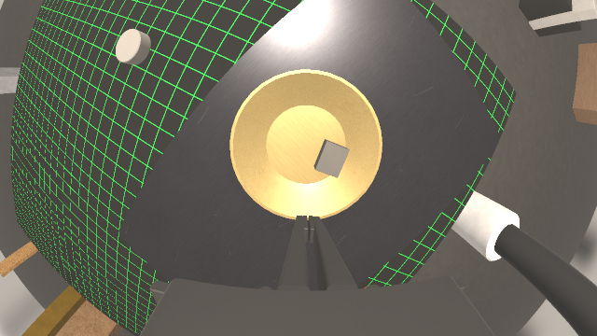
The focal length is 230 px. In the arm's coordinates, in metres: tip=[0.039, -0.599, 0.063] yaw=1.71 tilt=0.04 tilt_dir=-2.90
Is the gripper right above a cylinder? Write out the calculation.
Cylinder: pixel (133, 46)
Going straight down, the gripper lands at: (302, 176)
Error right in the picture ~ -0.191 m
Error up in the picture ~ 0.142 m
Picture right, in the arm's axes = (cos(yaw), sin(yaw)) = (cos(1.71), sin(1.71)) = (-0.139, 0.990)
Picture up, in the arm's axes = (-sin(yaw), cos(yaw)) = (-0.990, -0.139)
Move = error right * picture right + error up * picture up = -0.191 * (-0.139, 0.990) + 0.142 * (-0.990, -0.139) = (-0.114, -0.209) m
New position = tip + move = (0.039, -0.599) + (-0.114, -0.209) = (-0.075, -0.808) m
Distance to move = sqrt((-0.114)**2 + (-0.209)**2) = 0.238 m
Lined up (within 0.02 m)? 0.238 >= 0.02, so no
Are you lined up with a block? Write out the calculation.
Block: pixel (331, 157)
Going straight down, the gripper lands at: (302, 176)
Error right in the picture ~ 0.026 m
Error up in the picture ~ 0.024 m
Picture right, in the arm's axes = (cos(yaw), sin(yaw)) = (cos(1.71), sin(1.71)) = (-0.139, 0.990)
Picture up, in the arm's axes = (-sin(yaw), cos(yaw)) = (-0.990, -0.139)
Move = error right * picture right + error up * picture up = 0.026 * (-0.139, 0.990) + 0.024 * (-0.990, -0.139) = (-0.027, 0.022) m
New position = tip + move = (0.039, -0.599) + (-0.027, 0.022) = (0.012, -0.577) m
Distance to move = sqrt((-0.027)**2 + 0.022**2) = 0.035 m
Lined up (within 0.02 m)? 0.035 >= 0.02, so no
